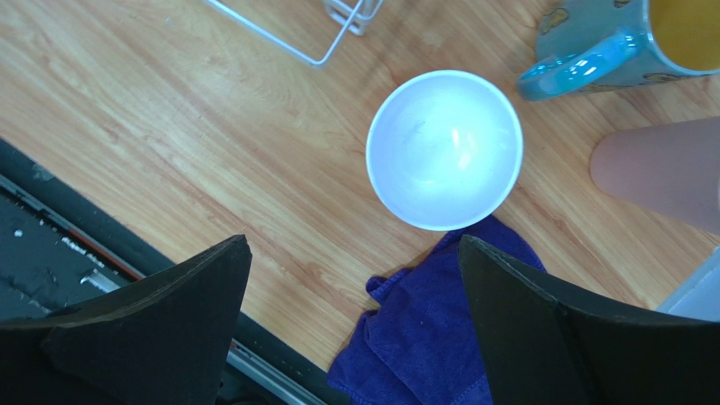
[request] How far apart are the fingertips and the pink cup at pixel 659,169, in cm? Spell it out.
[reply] Twenty-four centimetres.
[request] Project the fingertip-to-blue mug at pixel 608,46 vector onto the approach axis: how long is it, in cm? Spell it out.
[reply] Thirteen centimetres.
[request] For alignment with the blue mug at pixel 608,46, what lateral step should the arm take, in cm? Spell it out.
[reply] Fifteen centimetres to the right.
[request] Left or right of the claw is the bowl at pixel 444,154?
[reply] Right.
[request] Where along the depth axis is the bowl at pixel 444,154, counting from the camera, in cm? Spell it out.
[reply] Thirty-one centimetres.
